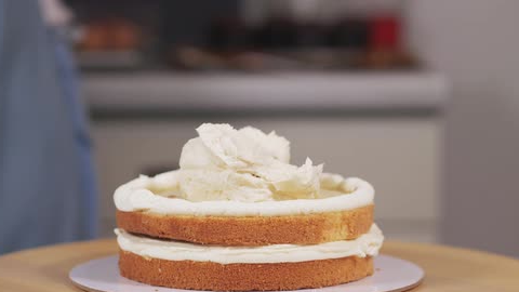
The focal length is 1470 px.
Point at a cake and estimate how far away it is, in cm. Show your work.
Position in the image: (245, 219)
Opposite edges: (118, 214), (377, 227)
Apparent size = sqrt((377 - 118)^2 + (227 - 214)^2) = 259 px
Physical size ≈ 18.9 cm
Depth = focal length * physical size / apparent size = 1470 * 18.9 / 259 = 107.3 cm
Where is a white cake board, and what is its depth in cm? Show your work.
Position in the image: (351, 291)
Opposite edges: (76, 284), (420, 281)
Apparent size = sqrt((420 - 76)^2 + (284 - 281)^2) = 344 px
Physical size ≈ 24.0 cm
Depth = focal length * physical size / apparent size = 1470 * 24.0 / 344 = 102.6 cm
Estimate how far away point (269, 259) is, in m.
1.046
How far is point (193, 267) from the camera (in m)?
1.047
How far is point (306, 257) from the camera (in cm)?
105.4
